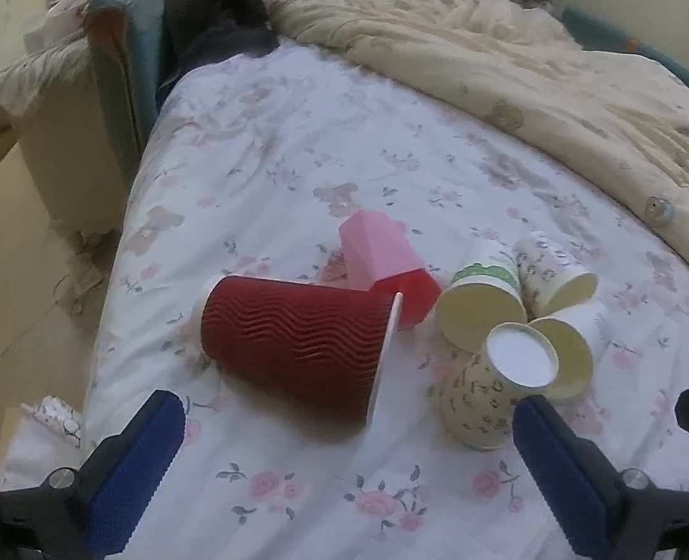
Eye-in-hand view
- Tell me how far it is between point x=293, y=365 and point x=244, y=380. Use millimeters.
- 60 mm
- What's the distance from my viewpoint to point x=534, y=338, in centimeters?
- 24.0 cm
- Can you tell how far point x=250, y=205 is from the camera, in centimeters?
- 38.4 cm
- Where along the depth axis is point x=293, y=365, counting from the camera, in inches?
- 8.7 in
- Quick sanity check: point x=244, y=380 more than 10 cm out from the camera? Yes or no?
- yes
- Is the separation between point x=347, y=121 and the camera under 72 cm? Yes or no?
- yes
